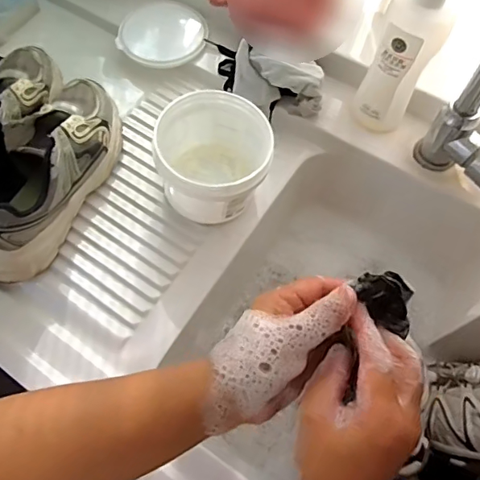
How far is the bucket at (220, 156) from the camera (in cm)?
52.8
